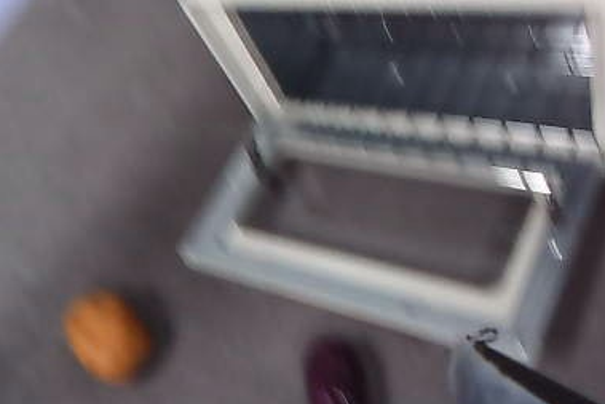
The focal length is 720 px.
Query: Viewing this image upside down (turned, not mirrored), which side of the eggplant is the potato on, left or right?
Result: Right.
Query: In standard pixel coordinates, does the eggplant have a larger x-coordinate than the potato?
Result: Yes.
